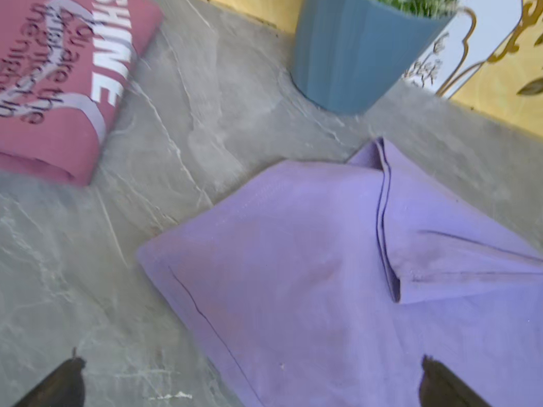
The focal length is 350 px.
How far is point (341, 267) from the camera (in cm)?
28.0
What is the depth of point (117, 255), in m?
0.240
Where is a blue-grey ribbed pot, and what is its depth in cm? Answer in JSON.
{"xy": [358, 42], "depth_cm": 29.8}
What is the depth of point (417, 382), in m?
0.244
